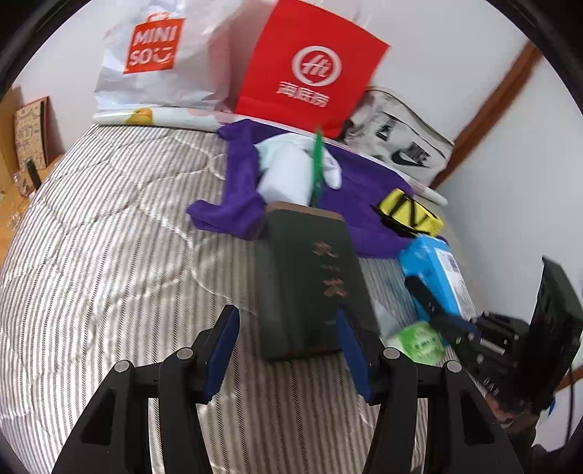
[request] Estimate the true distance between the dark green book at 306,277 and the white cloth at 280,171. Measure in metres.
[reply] Looks like 0.131 metres.
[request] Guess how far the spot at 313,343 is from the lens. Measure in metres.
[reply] I'd estimate 0.126 metres.
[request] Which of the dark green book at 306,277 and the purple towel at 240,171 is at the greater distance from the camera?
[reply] The purple towel is the more distant one.
